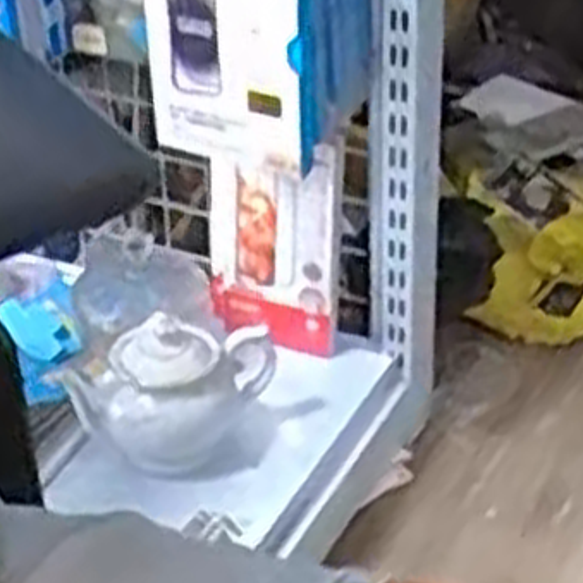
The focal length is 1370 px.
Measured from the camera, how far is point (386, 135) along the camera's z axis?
113.4cm

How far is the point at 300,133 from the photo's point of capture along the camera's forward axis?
1.040 metres

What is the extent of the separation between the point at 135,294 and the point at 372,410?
23.6cm

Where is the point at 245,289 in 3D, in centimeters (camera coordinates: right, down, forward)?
(-4.2, -0.1, 124.7)

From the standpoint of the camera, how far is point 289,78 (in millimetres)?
1020

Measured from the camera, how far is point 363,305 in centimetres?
127.9

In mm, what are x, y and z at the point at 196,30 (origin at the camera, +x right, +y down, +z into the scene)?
(-69, -192, 1028)

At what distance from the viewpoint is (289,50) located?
1009 mm

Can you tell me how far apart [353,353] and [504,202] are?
313 mm

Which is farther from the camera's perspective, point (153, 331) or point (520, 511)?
point (520, 511)

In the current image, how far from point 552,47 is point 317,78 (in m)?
1.042

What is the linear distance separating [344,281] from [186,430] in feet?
0.817

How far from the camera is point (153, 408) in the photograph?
1.076 metres

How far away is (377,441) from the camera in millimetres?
1257

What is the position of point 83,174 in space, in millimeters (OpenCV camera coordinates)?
(-78, -44, 525)

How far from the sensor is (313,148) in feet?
3.482

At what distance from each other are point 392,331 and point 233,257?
15.9 centimetres

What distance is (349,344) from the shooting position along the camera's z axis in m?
1.282

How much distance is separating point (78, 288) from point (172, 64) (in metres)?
0.253
